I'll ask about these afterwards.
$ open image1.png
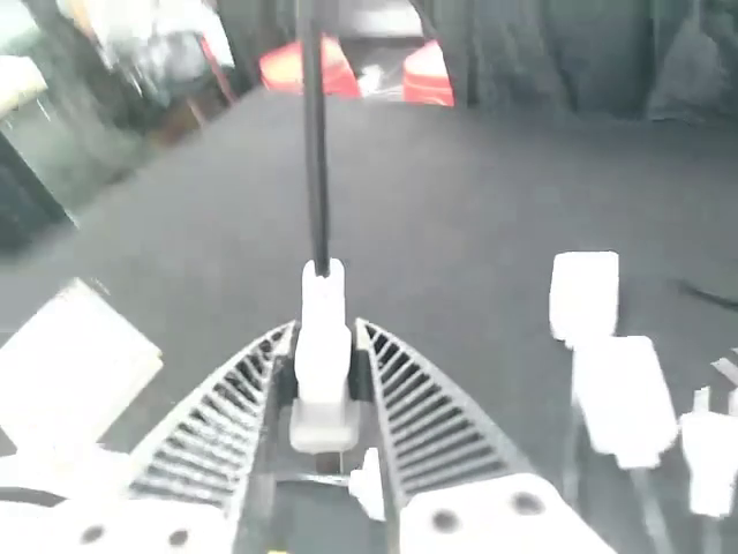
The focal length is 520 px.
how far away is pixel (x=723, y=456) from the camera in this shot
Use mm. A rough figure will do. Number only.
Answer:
213
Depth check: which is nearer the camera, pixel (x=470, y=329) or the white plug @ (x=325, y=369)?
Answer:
white plug @ (x=325, y=369)
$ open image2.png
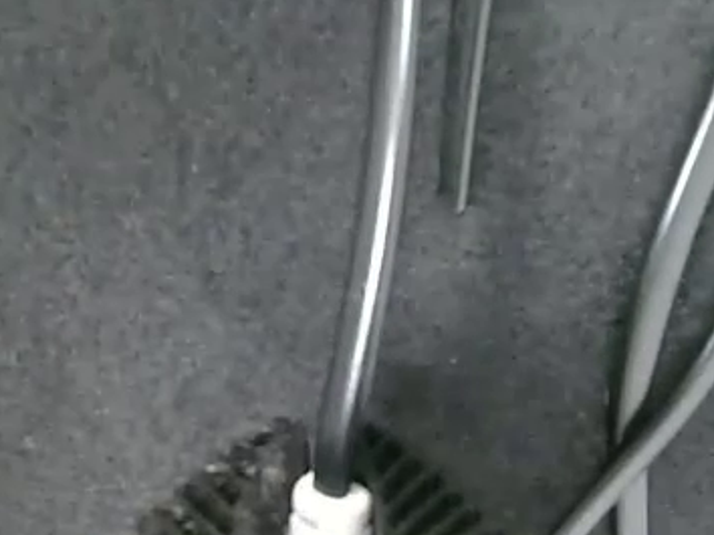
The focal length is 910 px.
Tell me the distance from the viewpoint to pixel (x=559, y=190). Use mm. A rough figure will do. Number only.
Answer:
122
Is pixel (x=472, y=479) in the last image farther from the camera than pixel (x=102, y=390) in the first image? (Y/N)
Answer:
N
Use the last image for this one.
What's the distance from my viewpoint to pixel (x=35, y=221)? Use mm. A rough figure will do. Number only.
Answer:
127
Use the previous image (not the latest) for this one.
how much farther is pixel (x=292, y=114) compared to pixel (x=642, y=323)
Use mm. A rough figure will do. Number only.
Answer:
370
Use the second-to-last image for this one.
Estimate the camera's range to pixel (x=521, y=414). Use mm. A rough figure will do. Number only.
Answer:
257
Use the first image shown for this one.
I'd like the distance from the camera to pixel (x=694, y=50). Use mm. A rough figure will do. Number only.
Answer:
343
